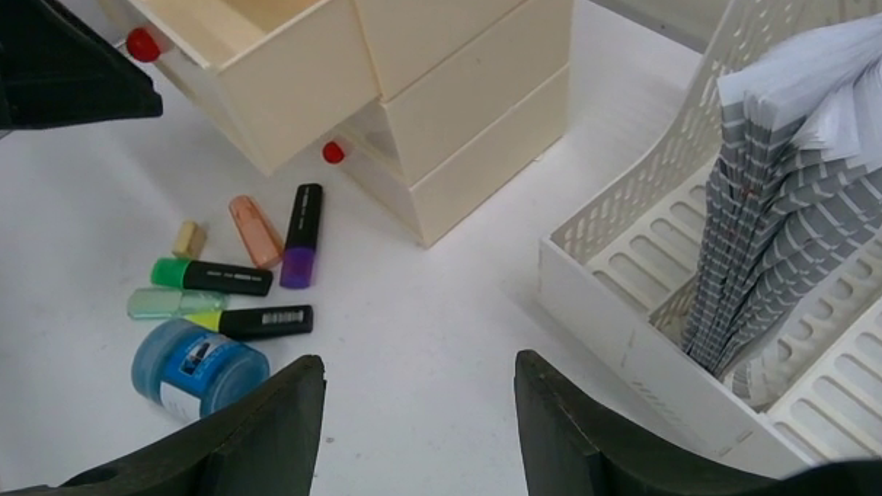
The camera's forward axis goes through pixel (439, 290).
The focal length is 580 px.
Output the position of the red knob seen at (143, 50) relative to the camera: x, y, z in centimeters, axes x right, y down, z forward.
-17.1, -13.9, 32.8
